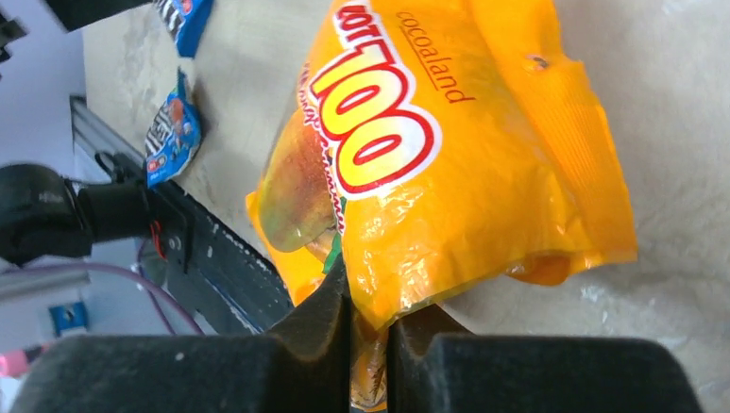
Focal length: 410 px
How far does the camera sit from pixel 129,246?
54.7 centimetres
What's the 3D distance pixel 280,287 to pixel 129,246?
33.0 centimetres
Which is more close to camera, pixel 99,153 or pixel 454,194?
pixel 454,194
